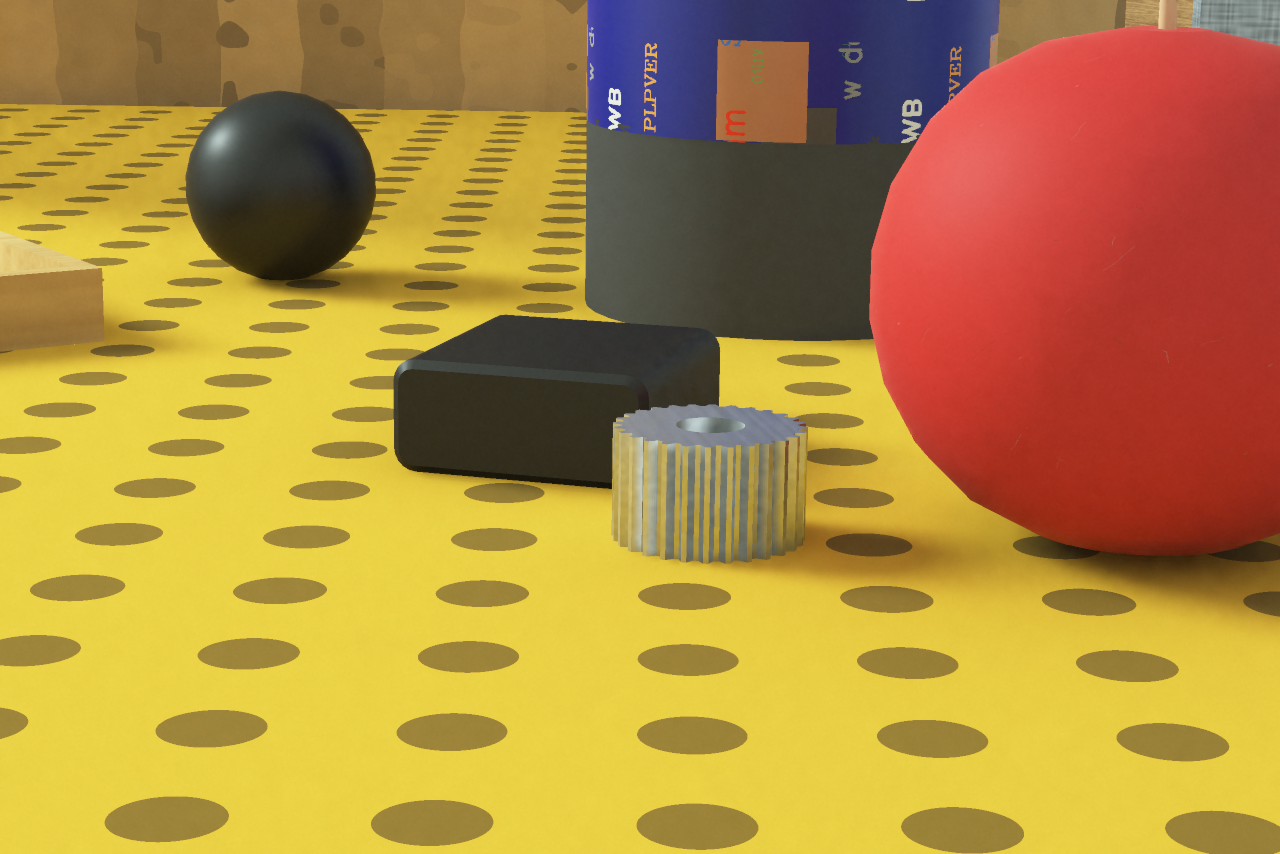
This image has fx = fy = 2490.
Q: Which is at a greater distance from the camera, the plug at (543,395) or the surface at (90,292)?
A: the surface at (90,292)
Q: i need the depth for the surface at (874,331)
Roughly is fine.
A: approx. 354 mm
Q: When you look at this photo, can you tell me which of the two, the gear at (709,483) or the ball at (280,185), is positioned farther away from the camera that took it?
A: the ball
Q: Give me the range from the camera to the surface at (704,169). Roughly is fine.
A: approx. 504 mm
Q: Distance from camera: which is greater, the surface at (651,541) or the surface at (1014,15)?
A: the surface at (1014,15)
